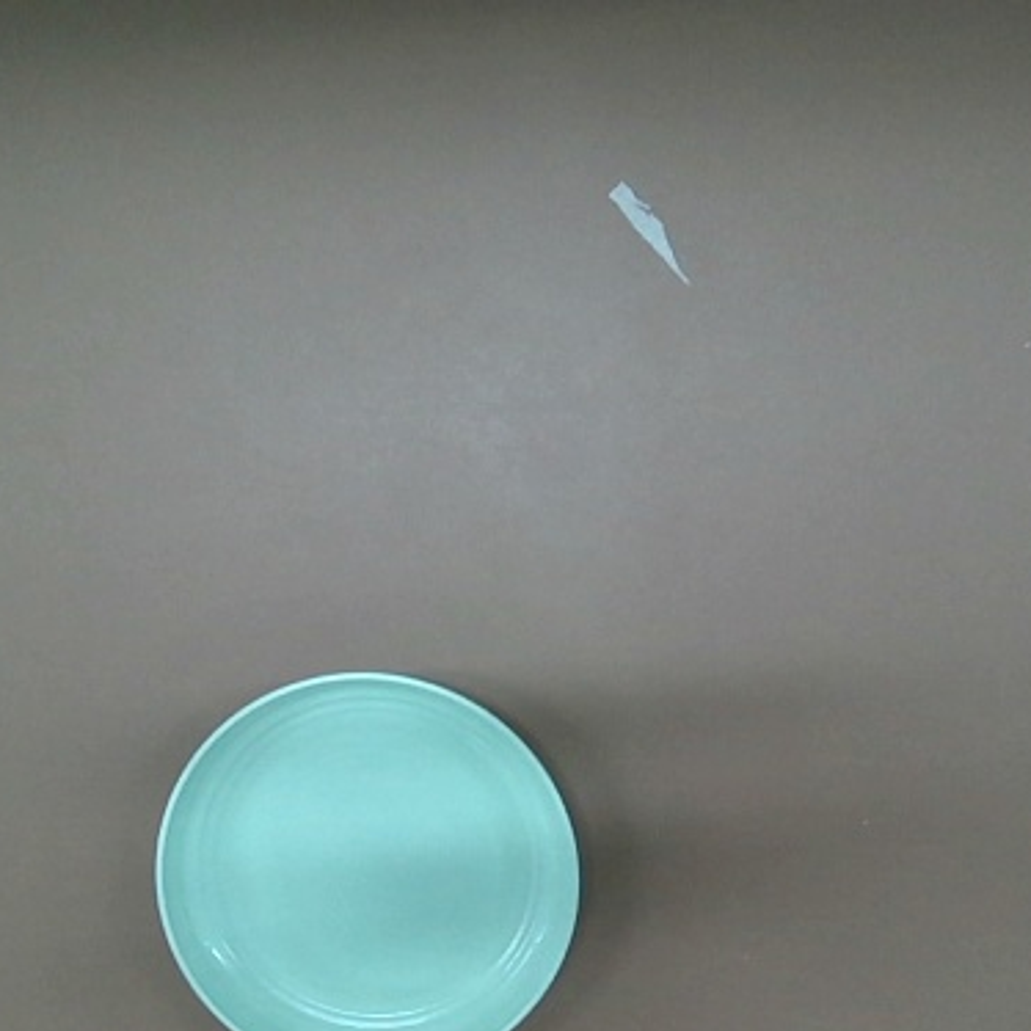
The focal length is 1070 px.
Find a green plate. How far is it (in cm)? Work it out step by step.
Position in the image: (368, 853)
Opposite edges: (158, 876), (577, 876)
Apparent span = 577 − 158 = 419 px
Physical span ≈ 19.6 cm
Distance = focal length × physical span / apparent span = 1070 × 19.6 / 419 = 50.1 cm
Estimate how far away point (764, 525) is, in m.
0.504
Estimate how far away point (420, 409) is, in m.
0.500
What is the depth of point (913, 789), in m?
0.517
